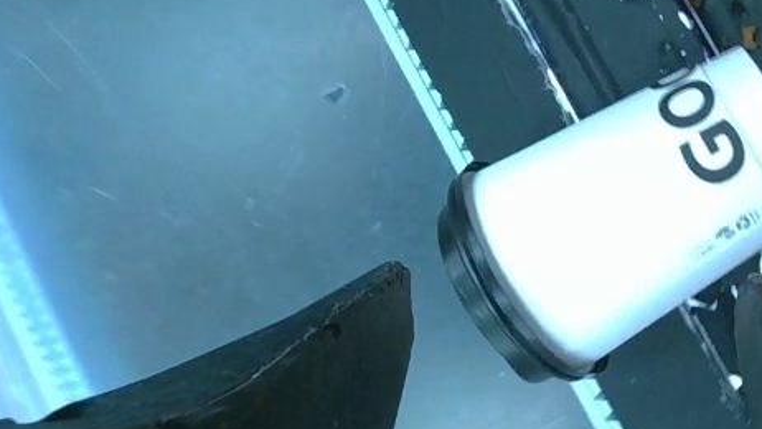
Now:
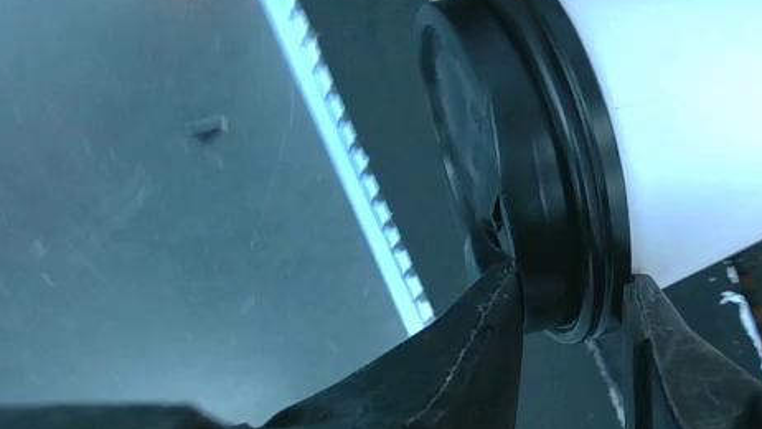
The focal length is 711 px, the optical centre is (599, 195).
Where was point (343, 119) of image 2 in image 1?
[421, 65]
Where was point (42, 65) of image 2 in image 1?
[234, 66]
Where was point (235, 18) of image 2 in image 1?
[339, 2]
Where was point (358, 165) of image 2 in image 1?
[435, 99]
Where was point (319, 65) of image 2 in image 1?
[398, 26]
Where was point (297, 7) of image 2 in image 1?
out of view
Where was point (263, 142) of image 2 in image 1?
[369, 94]
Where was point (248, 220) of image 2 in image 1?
[368, 158]
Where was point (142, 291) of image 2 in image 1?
[311, 225]
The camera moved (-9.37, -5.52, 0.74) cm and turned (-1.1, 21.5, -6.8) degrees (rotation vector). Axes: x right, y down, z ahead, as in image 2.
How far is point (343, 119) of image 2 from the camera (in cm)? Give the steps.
Match in image 1: (421, 65)
Lens distortion: small
With the camera's turn undone = (421, 65) rotated by (1.1, -21.5, 6.8) degrees = (113, -17)
Parallax in x = 113 - 343 = -230 px
Pixels from centre = 113 - 599 = -486 px
Depth = (focal length · move right - pixels from centre · move ahead) / parallax = (711 · (-9.37) - (-486) · 0.74) / (-230) = (-6662.07 - (-359.64)) / (-230) = -6302.43 / (-230) = 27.4 cm
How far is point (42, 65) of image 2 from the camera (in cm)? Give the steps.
Match in image 1: (234, 66)
Lens distortion: too large to triangulate
Depth by eye ≈ 27.1 cm
